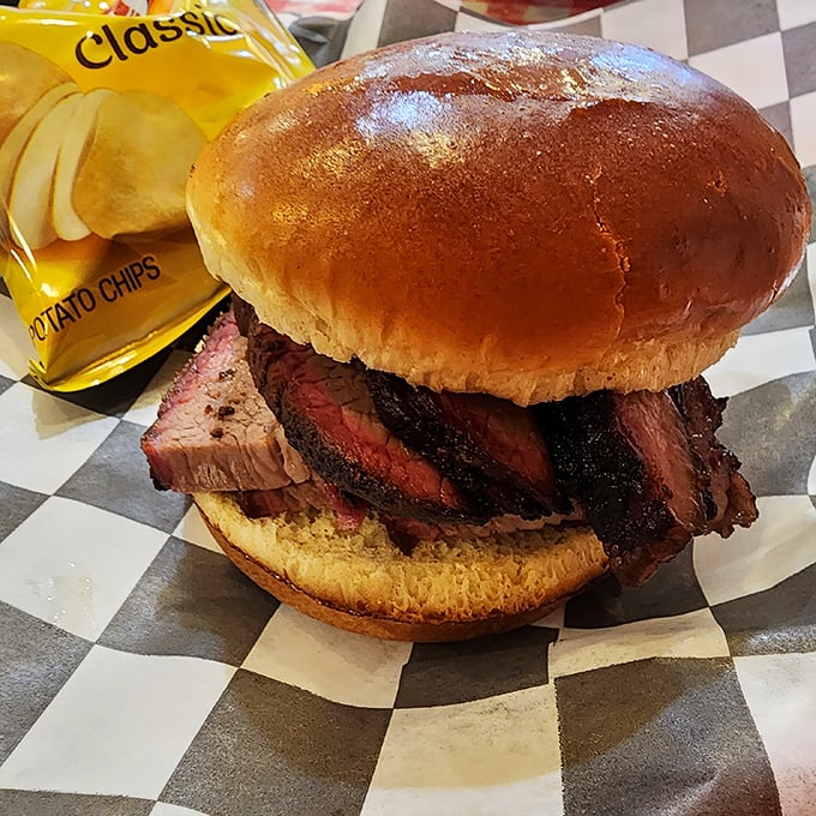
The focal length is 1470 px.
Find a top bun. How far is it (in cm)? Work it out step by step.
Pixel: (505, 213)
Edges: (189, 203), (808, 222)
Size in pixels = √((808 − 189)² + (222 − 203)²) = 619 px
Physical size ≈ 11.2 cm
Depth = focal length × physical size ÷ size in pixels = 1470 × 11.2 ÷ 619 = 26.6 cm
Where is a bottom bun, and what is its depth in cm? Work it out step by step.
Pixel: (406, 580)
Edges: (222, 547), (604, 573)
Size in pixels = √((604 − 222)² + (573 − 547)²) = 383 px
Physical size ≈ 7.8 cm
Depth = focal length × physical size ÷ size in pixels = 1470 × 7.8 ÷ 383 = 29.9 cm
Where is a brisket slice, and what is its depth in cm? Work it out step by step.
Pixel: (348, 432)
Edges: (250, 341), (485, 519)
Size in pixels = √((485 − 250)² + (519 − 341)²) = 295 px
Physical size ≈ 5.6 cm
Depth = focal length × physical size ÷ size in pixels = 1470 × 5.6 ÷ 295 = 27.9 cm
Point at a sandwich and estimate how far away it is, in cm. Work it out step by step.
Pixel: (474, 328)
Edges: (234, 558), (724, 88)
Size in pixels = √((724 − 234)² + (558 − 88)²) = 679 px
Physical size ≈ 12.7 cm
Depth = focal length × physical size ÷ size in pixels = 1470 × 12.7 ÷ 679 = 27.5 cm
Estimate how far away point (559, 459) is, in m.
0.278
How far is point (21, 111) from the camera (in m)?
0.378
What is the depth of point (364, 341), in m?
0.267
